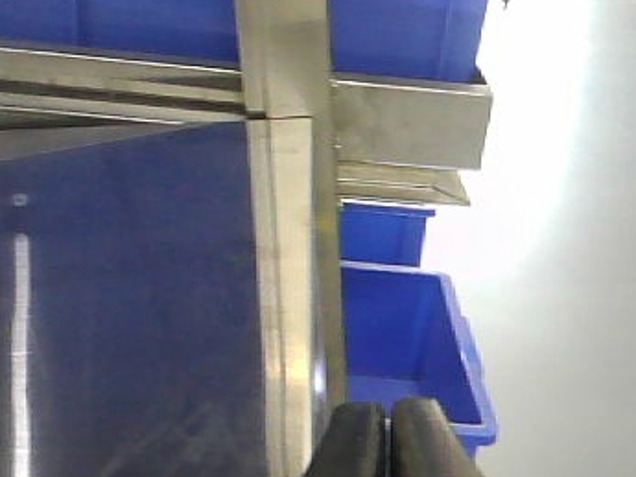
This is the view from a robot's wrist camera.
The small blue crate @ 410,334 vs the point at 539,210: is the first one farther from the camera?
No

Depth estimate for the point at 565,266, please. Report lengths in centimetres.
199.9 cm

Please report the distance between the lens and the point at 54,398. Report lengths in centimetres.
38.1 cm

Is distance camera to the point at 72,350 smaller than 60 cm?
Yes

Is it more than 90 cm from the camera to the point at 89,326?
No

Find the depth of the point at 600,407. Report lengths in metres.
1.559 m

